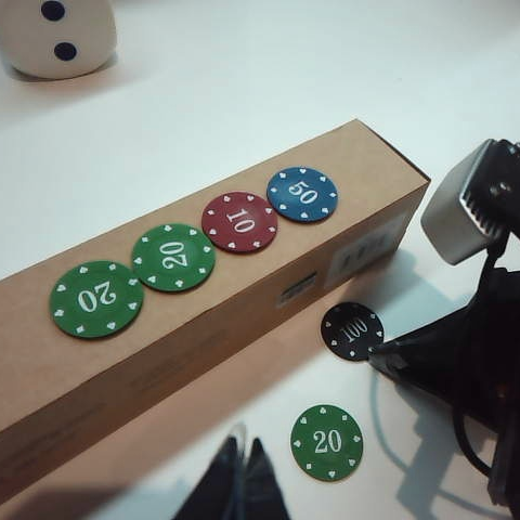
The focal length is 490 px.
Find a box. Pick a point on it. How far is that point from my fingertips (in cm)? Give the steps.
Where the fingertips would meet: pixel (241, 458), depth ≈ 9.5 cm
Box: pixel (10, 362), depth ≈ 19.9 cm
Ahead = object depth - fingertip depth = 19.9 - 9.5 = 10.4 cm
Right of the fingertips ≈ -10.3 cm
Down from the fingertips ≈ 0.3 cm
Straight-line distance = sqrt(ahead^2 + right^2 + down^2) = sqrt(10.4^2 + (-10.3)^2 + 0.3^2) = 14.6 cm
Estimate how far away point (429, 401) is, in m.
0.28
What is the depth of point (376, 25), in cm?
49.3
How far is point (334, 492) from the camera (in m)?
0.25
